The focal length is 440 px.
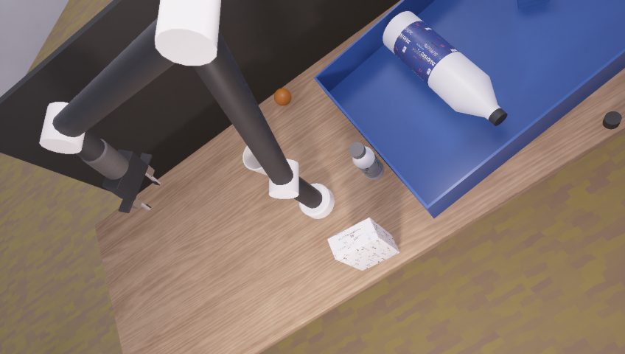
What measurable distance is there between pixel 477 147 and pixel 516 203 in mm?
638

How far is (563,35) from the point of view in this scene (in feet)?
2.823

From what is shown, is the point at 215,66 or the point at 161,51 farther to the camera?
the point at 215,66

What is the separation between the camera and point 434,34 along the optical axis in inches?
35.10

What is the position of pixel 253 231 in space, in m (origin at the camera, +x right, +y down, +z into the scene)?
(-0.135, 0.125, 1.013)

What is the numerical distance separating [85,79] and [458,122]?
86.2cm

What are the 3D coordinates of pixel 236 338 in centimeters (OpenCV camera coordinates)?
(-16.4, 34.9, 94.5)

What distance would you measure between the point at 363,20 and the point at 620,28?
66.0 centimetres

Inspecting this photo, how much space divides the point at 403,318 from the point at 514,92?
0.843 m

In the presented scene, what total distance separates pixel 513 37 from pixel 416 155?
1.025 ft

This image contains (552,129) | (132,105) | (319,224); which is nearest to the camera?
(552,129)

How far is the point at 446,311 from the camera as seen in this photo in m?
1.375

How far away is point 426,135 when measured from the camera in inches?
35.87

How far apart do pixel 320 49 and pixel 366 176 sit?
0.542 m

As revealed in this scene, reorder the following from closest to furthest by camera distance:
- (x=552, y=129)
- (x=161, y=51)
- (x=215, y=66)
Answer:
(x=161, y=51), (x=215, y=66), (x=552, y=129)

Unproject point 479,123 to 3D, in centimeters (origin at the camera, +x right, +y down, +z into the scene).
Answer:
(33.3, -10.6, 87.3)

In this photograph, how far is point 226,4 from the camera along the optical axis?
1053 mm

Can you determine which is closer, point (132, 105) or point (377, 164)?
point (377, 164)

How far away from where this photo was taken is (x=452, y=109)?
906 millimetres

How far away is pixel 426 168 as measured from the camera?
2.915 ft

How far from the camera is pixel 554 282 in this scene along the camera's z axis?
4.201 ft

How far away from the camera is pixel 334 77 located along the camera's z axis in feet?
3.339

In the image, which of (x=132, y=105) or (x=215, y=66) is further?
(x=132, y=105)
